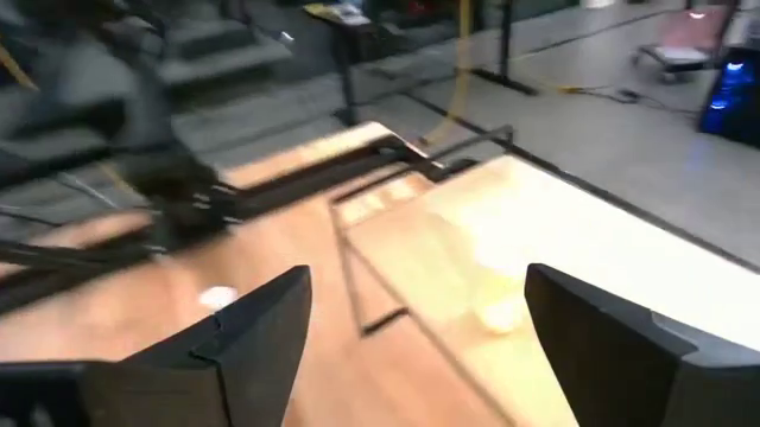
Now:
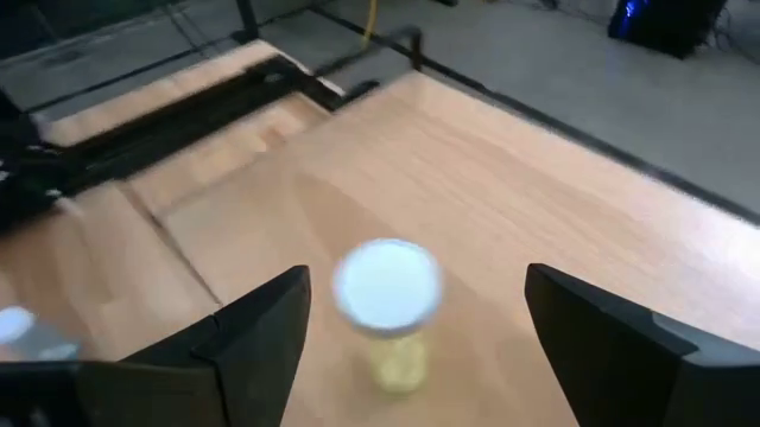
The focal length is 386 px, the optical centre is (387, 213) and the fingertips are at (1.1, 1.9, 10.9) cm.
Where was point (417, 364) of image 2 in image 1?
[511, 314]
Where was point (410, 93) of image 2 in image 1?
[502, 169]
